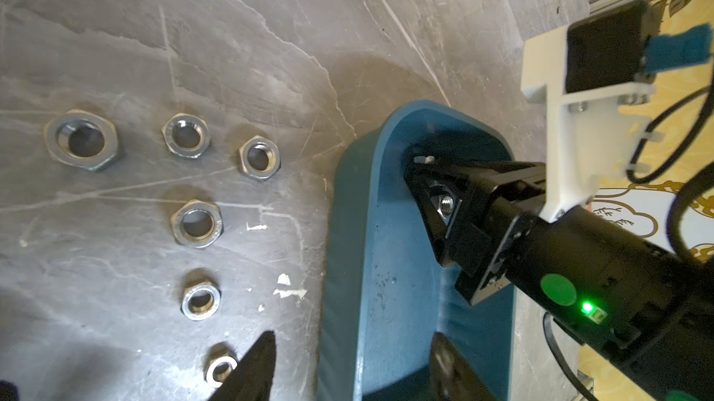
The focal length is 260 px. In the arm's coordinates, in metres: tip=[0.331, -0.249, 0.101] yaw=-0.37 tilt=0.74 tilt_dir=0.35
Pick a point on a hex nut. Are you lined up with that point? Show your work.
Hex nut: at (196, 311)
Spot straight below the gripper: (267, 278)
Gap right in the image ~ -0.041 m
Gap up in the image ~ -0.010 m
Image right, in the arm's axes = (cos(yaw), sin(yaw)) = (cos(-0.37), sin(-0.37)) = (0.932, -0.362)
Image up, in the arm's axes = (-sin(yaw), cos(yaw)) = (0.362, 0.932)
Move = gap right * image right + gap up * image up = -0.041 * (0.932, -0.362) + (-0.010) * (0.362, 0.932) = (-0.042, 0.006) m
Target = tip + move = (0.331, -0.249) + (-0.042, 0.006) = (0.289, -0.243) m
Distance to move = sqrt((-0.042)**2 + 0.006**2) = 0.042 m
Lined up (within 0.02 m)? 0.042 >= 0.02, so no
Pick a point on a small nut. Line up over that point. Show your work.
Small nut: at (259, 152)
Spot straight below the gripper: (267, 278)
Gap right in the image ~ -0.005 m
Gap up in the image ~ 0.077 m
Image right, in the arm's axes = (cos(yaw), sin(yaw)) = (cos(-0.37), sin(-0.37)) = (0.932, -0.362)
Image up, in the arm's axes = (-sin(yaw), cos(yaw)) = (0.362, 0.932)
Move = gap right * image right + gap up * image up = -0.005 * (0.932, -0.362) + 0.077 * (0.362, 0.932) = (0.023, 0.074) m
Target = tip + move = (0.331, -0.249) + (0.023, 0.074) = (0.354, -0.175) m
Distance to move = sqrt(0.023**2 + 0.074**2) = 0.077 m
Already lined up (within 0.02 m)? 0.077 >= 0.02, so no
